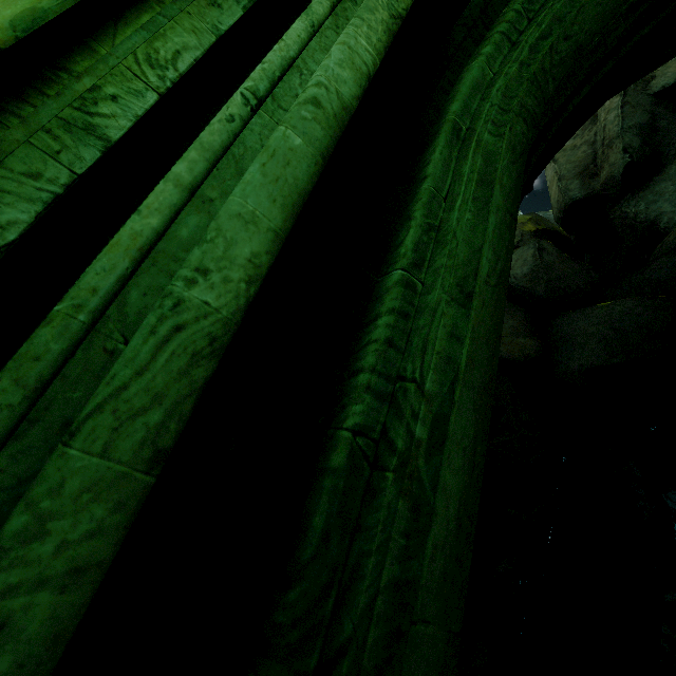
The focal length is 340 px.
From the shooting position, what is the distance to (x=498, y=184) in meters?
1.23

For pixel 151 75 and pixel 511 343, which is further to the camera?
pixel 511 343

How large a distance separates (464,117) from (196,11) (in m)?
1.11

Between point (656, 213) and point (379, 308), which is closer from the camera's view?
point (379, 308)

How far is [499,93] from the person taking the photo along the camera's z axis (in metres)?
1.48

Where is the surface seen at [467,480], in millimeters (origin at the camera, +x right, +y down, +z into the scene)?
(315, 346, 823)

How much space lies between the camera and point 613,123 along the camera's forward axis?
10.9 m

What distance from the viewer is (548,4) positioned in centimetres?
149

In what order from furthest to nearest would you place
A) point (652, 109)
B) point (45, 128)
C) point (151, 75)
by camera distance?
1. point (652, 109)
2. point (151, 75)
3. point (45, 128)

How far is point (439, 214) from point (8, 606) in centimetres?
141

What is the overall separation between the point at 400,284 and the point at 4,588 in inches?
40.4

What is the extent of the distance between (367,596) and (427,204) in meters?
1.19

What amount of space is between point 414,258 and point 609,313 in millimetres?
9539

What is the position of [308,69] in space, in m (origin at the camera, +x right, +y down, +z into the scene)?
(-0.09, -0.86, 1.08)

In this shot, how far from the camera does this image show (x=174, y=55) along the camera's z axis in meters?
1.10

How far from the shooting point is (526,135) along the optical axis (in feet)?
4.70

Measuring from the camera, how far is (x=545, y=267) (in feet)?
34.5

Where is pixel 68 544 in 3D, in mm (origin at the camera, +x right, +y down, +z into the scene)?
(-375, 287, 470)

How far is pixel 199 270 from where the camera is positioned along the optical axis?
0.65 m

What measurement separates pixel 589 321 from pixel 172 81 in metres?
10.3

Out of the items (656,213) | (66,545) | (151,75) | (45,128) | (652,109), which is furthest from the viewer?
(652,109)

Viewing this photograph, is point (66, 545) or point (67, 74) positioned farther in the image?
point (67, 74)

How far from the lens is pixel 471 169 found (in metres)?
1.31
